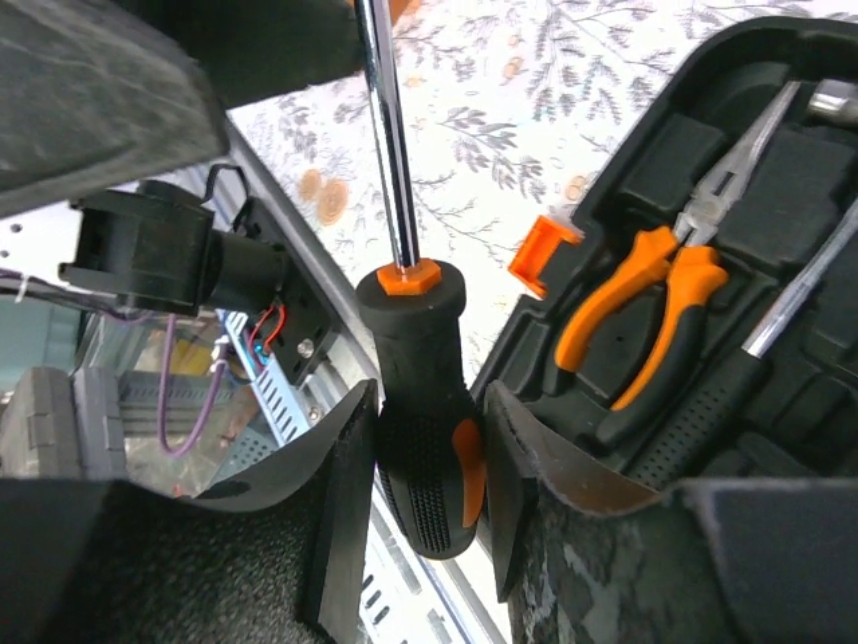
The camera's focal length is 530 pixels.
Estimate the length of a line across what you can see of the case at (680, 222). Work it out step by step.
Physical span ≈ 8.8 cm
Edges: (606, 168), (777, 293)
Span in the image = √((777 − 606)² + (293 − 168)²) = 212 px
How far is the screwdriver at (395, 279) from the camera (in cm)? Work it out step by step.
Physical span ≈ 2.3 cm
Edges: (358, 284), (459, 273)
Span in the image = √((459 − 358)² + (284 − 273)²) = 102 px
Distance = focal length × physical span / span in the image = 530 × 2.3 / 102 = 12.0 cm
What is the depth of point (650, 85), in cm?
26.4
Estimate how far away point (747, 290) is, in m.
0.211
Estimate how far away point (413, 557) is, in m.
0.318
